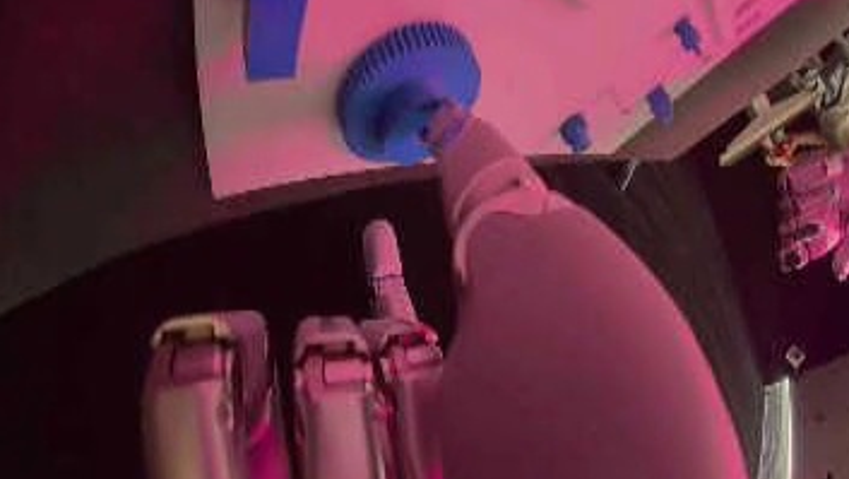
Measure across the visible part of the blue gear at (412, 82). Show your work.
Real span ≈ 5.5 cm
Edges: (352, 149), (459, 31)
Apparent span = √((459 - 352)² + (149 - 31)²) = 159 px
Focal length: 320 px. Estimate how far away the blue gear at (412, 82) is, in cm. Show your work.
Distance from the camera = focal length × real span / apparent span = 320 × 5.5 / 159 = 11.1 cm
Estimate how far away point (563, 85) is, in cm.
18.0
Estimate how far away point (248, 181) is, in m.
0.118
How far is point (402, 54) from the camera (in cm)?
9.5
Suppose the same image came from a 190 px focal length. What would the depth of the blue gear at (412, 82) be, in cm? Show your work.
Distance from the camera = focal length × real span / apparent span = 190 × 5.5 / 159 = 6.6 cm
